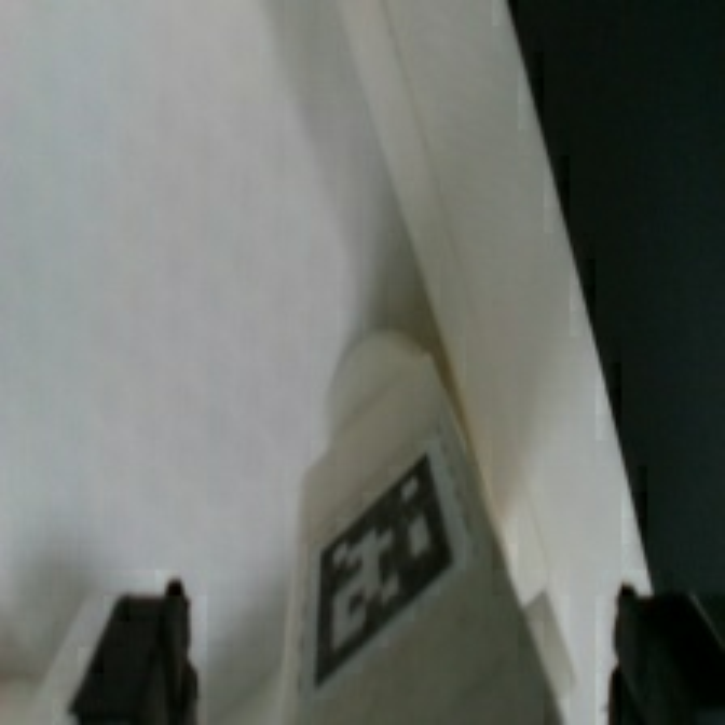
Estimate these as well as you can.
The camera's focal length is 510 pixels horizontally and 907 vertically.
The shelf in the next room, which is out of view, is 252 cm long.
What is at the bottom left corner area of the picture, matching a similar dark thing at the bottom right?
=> It looks like a black gripper finger.
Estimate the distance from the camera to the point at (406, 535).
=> Approx. 7.4 cm
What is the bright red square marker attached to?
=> The marker is black and white, not red; it's on a pale object.
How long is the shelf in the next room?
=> The shelf in the next room is 252 cm long.
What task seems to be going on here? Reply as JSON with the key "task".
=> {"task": "moving the gripper close to a pale object, possibly to grasp it"}
